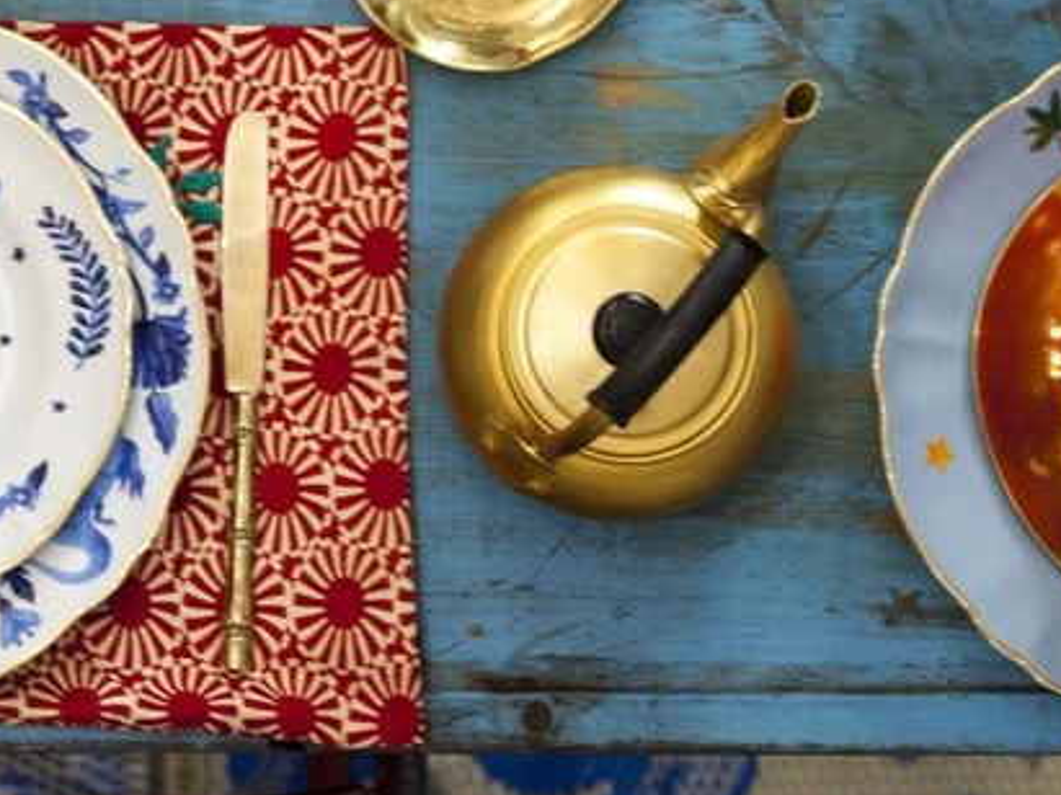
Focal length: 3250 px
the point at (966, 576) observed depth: 133 cm
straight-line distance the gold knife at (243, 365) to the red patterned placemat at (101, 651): 13 cm
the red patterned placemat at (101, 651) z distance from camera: 133 cm
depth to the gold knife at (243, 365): 133 cm
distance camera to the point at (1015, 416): 134 cm
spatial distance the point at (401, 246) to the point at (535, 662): 18 cm
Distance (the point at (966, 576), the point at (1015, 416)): 7 cm
